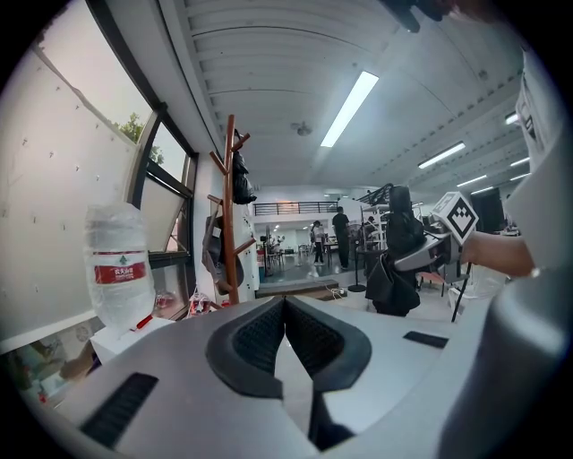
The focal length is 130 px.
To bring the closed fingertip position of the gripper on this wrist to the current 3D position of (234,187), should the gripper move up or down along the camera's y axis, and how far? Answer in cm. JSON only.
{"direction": "up", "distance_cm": 20.9}

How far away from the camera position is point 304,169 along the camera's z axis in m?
3.145

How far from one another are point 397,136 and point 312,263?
3.971 m

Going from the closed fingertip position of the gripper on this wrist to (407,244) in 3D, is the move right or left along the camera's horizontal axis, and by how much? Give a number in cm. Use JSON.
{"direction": "right", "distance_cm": 22.6}

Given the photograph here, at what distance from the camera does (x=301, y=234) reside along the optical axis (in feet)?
14.358

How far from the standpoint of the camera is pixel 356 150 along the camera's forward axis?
2.363 metres

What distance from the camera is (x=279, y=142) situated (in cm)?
216.7

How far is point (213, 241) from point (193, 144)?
77.17 inches

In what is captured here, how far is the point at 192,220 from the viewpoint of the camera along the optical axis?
1.573m

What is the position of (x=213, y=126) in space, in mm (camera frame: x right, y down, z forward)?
(-928, -1343, 1389)

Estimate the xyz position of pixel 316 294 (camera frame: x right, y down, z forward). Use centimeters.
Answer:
(62.4, 127.9, 249.3)

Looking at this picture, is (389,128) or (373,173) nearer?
(389,128)

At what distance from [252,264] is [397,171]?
4.414 metres

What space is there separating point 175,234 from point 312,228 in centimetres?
365.5

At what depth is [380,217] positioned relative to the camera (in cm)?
312.6

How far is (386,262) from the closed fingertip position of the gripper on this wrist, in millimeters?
220

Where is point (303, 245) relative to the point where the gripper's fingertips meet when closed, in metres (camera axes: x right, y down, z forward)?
(0.605, 0.441, 4.212)

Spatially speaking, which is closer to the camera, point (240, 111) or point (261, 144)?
point (240, 111)

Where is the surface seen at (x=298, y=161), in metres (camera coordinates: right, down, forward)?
(0.301, -1.508, 2.800)

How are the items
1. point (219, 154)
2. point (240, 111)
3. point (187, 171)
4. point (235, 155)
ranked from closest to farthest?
point (235, 155) < point (240, 111) < point (187, 171) < point (219, 154)

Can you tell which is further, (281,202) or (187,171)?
(281,202)

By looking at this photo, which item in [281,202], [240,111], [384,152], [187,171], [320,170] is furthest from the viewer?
[281,202]

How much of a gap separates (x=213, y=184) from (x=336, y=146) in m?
2.295

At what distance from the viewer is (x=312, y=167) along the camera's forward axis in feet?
9.956

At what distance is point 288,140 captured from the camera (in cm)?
210.4

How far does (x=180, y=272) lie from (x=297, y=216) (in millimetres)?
3409

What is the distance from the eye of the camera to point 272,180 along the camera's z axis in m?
3.612
